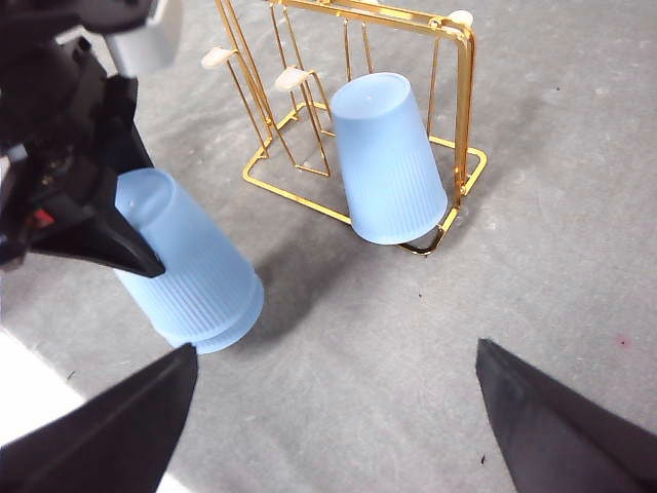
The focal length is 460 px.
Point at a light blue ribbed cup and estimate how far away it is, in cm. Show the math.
Location: (203, 303)
Endpoints: (133, 297), (216, 225)
Apparent size = sqrt((216 - 133)^2 + (297 - 225)^2) = 110 px
Physical size: about 6.9 cm
Depth = focal length * physical size / apparent size = 460 * 6.9 / 110 = 28.9 cm
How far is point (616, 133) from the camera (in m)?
0.435
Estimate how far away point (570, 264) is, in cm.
37.4
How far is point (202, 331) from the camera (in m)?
0.319
